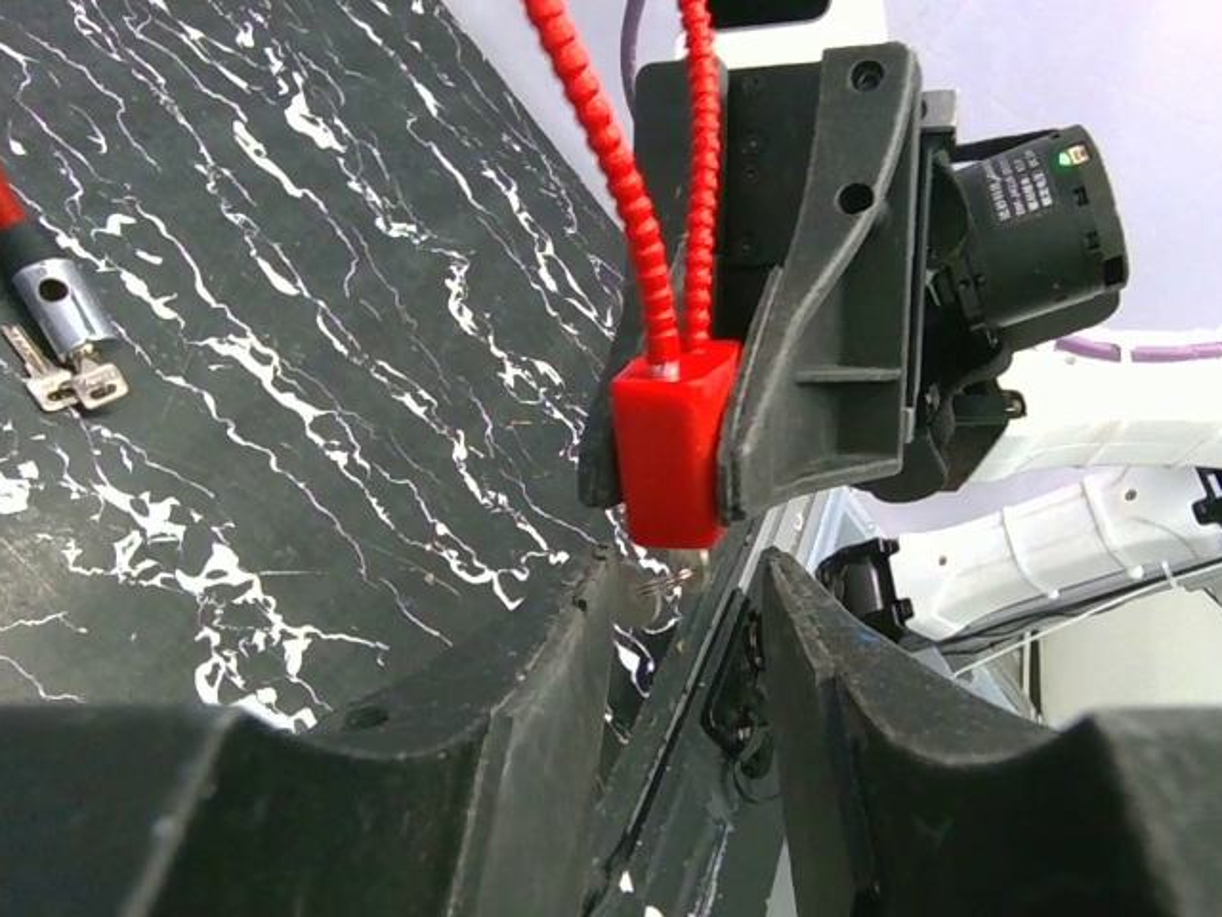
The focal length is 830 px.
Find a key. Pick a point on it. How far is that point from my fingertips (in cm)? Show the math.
Where the fingertips would meet: at (684, 565), depth ≈ 14.9 cm
Key: at (46, 377), depth ≈ 34.9 cm
Ahead = object depth − fingertip depth = 34.9 − 14.9 = 20.0 cm
Right of the fingertips ≈ -27.6 cm
Down from the fingertips ≈ -5.6 cm
Distance = √(ahead² + right² + down²) = √(20.0² + (-27.6)² + (-5.6)²) = 34.5 cm
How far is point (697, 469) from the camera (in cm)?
14.0
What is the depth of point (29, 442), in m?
0.338
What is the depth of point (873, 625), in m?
0.564
